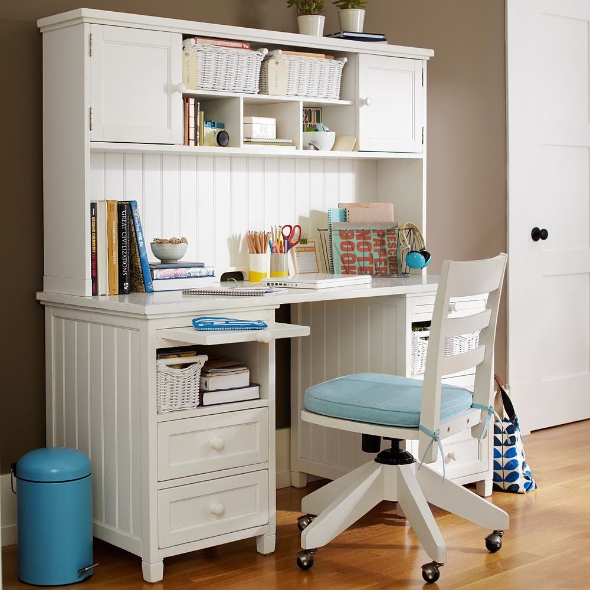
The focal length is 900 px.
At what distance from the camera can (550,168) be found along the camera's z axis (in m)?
4.20

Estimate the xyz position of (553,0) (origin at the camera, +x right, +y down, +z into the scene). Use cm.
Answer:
(118, -134, 413)

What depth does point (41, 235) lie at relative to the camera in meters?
2.80

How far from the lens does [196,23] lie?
2799 millimetres

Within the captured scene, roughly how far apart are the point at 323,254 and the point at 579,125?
1.64 meters

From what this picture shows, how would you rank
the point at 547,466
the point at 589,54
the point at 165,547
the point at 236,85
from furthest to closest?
the point at 589,54 → the point at 547,466 → the point at 236,85 → the point at 165,547

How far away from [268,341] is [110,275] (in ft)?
1.88

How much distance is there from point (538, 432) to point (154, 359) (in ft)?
7.81

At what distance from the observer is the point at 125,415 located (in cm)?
247

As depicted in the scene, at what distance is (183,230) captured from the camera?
3088 mm

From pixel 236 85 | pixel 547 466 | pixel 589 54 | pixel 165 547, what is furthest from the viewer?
pixel 589 54

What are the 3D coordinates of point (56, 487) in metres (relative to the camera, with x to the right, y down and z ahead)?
(-0.63, 0.51, 2.41)

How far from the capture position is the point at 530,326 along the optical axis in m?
4.16

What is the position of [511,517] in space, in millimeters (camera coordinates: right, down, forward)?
(718, 736, 2992)

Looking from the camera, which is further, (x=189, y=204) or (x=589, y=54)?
(x=589, y=54)

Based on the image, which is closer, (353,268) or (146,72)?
(146,72)

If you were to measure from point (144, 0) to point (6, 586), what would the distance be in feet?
6.02

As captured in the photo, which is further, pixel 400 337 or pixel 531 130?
pixel 531 130

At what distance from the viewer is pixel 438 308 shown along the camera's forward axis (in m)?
2.37

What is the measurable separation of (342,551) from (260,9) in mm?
1880

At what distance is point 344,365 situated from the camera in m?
3.19

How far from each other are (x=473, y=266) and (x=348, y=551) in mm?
933

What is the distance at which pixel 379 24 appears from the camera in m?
3.56
